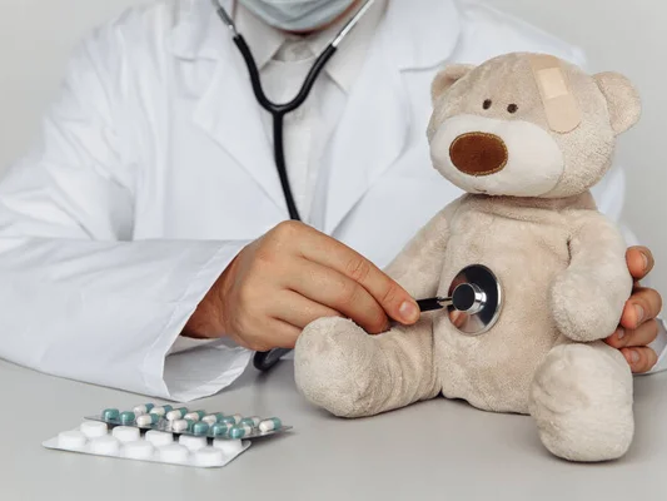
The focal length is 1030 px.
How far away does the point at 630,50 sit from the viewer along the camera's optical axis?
1597 millimetres

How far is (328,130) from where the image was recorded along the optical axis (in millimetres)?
1320

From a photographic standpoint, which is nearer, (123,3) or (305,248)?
(305,248)

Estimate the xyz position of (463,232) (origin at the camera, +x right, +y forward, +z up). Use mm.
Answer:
(105, 838, 15)

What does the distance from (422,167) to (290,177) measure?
0.17 meters

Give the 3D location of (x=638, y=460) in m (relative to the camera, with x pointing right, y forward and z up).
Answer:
(0.22, 0.75, -0.15)

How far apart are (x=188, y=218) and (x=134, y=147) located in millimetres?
137

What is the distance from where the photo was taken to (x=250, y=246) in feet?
3.15

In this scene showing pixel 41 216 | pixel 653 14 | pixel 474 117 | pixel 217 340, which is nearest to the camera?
pixel 474 117

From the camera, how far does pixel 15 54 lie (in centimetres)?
177

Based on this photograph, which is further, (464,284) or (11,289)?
(11,289)

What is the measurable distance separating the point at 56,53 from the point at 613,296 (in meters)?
1.28

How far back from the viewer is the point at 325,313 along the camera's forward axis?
0.88 metres

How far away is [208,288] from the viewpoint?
3.19 ft

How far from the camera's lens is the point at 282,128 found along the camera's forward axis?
1.29 m

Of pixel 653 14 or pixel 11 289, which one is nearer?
pixel 11 289

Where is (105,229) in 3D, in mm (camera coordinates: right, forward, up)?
(-296, 1342, 27)

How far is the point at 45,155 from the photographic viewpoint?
1368 millimetres

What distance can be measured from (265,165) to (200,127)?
0.11 m

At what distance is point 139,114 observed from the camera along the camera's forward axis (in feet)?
4.54

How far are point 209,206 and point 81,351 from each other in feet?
1.12

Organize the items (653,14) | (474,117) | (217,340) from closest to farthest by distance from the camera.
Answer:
(474,117) < (217,340) < (653,14)

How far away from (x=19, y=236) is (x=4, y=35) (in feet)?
2.19
